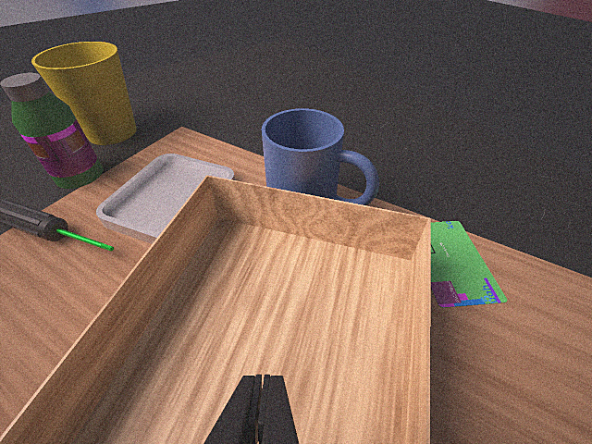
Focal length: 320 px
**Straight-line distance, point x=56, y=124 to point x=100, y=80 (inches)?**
3.0

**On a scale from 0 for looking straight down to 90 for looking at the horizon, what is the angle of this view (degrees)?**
44

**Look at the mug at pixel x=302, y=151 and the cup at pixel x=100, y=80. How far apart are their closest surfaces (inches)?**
8.1

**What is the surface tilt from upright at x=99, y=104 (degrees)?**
8

